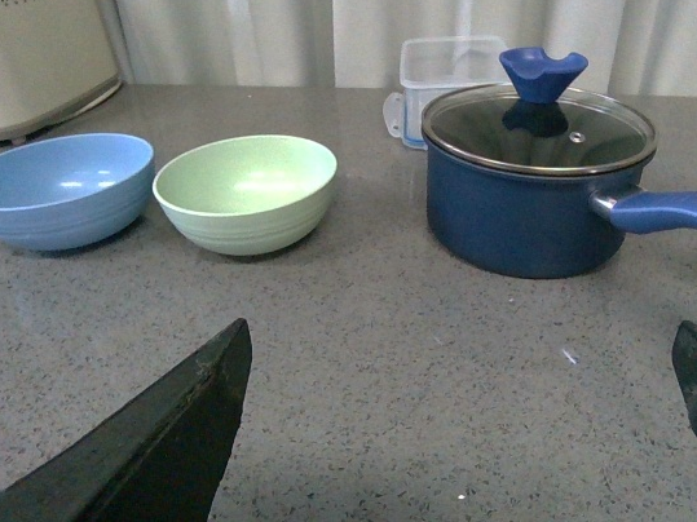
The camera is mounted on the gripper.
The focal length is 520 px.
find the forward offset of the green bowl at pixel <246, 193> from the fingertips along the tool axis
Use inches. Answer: 12.3
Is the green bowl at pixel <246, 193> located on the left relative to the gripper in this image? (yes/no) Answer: Yes.
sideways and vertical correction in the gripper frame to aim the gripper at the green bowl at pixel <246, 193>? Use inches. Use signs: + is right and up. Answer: [-5.8, -5.1]
